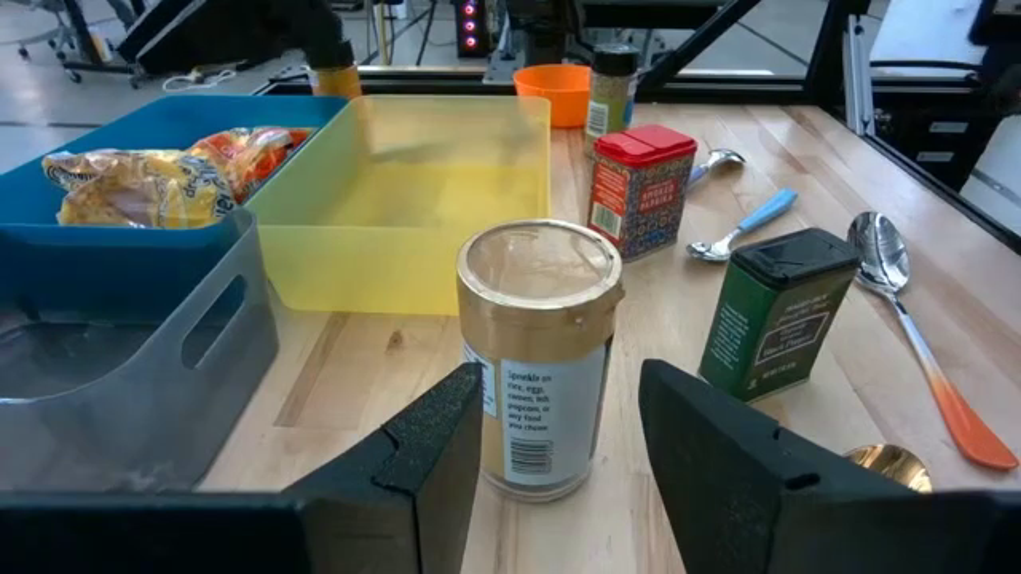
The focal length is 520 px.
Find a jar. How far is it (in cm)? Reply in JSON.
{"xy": [536, 359], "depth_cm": 17.5}
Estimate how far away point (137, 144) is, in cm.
45.9
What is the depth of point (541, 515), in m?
0.23
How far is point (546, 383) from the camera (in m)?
0.18
